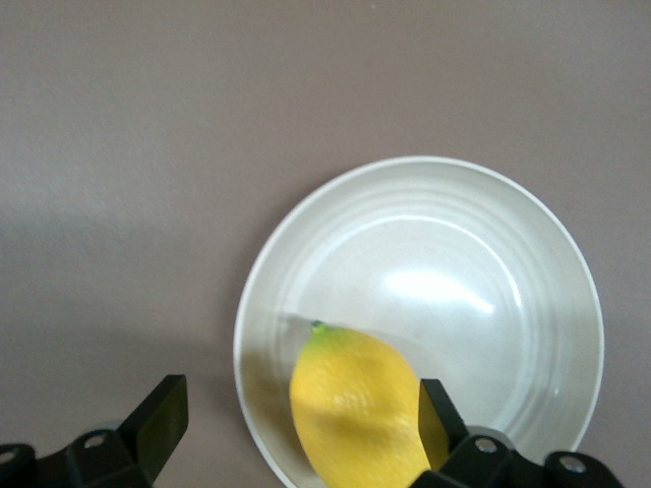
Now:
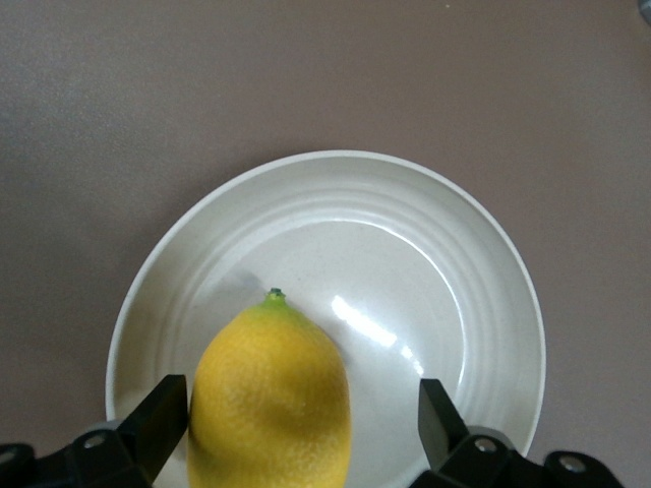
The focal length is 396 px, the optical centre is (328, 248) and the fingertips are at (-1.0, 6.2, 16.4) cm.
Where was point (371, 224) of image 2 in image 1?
[391, 218]
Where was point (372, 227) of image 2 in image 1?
[393, 220]
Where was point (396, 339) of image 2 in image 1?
[454, 299]
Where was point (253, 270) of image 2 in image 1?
[316, 297]
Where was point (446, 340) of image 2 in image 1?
[495, 283]
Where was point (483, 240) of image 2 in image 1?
[489, 189]
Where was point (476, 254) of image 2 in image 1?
[489, 203]
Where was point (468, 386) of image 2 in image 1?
[531, 313]
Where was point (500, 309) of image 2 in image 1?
[530, 238]
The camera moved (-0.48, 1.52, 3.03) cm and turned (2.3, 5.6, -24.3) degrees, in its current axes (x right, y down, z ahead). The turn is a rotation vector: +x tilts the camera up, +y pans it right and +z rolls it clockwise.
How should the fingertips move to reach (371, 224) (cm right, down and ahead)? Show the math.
Same point in image 1: (391, 218)
Lens distortion: small
Without the rotation = (391, 218) rotated by (-2.3, -5.6, 24.3) degrees = (356, 254)
Parallax in y = 254 - 224 = 30 px
Pixels from centre = 254 - 248 = 6 px
Depth = (focal length · move down - pixels from centre · move ahead) / parallax = (396 · 1.52 - 6 · 3.03) / 30 = (601.92 - 18.18) / 30 = 583.74 / 30 = 19.5 cm
Right of the camera = (x - centre x) · depth / focal length = (371 - 328) · 19.5 / 396 = 2.1 cm
Down from the camera = (y - centre y) · depth / focal length = (224 - 248) · 19.5 / 396 = -1.2 cm
From the fingertips = (right, down, depth) - fingertips = (2.1, -1.2, 19.5) - (-1.0, 6.2, 16.4) = (3.1, -7.4, 3.1) cm
Is that point where the fingertips would close? no
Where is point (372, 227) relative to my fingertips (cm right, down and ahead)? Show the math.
Same point in image 1: (393, 220)
Lens distortion: small
Without the rotation = (393, 220) rotated by (-2.3, -5.6, 24.3) degrees = (357, 257)
Parallax in y = 257 - 227 = 30 px
Pixels from centre = 257 - 248 = 9 px
Depth = (focal length · move down - pixels from centre · move ahead) / parallax = (396 · 1.52 - 9 · 3.03) / 30 = (601.92 - 27.27) / 30 = 574.65 / 30 = 19.2 cm
Right of the camera = (x - centre x) · depth / focal length = (372 - 328) · 19.2 / 396 = 2.1 cm
Down from the camera = (y - centre y) · depth / focal length = (227 - 248) · 19.2 / 396 = -1.0 cm
From the fingertips = (right, down, depth) - fingertips = (2.1, -1.0, 19.2) - (-1.0, 6.2, 16.4) = (3.1, -7.2, 2.8) cm
Is that point where the fingertips would close? no
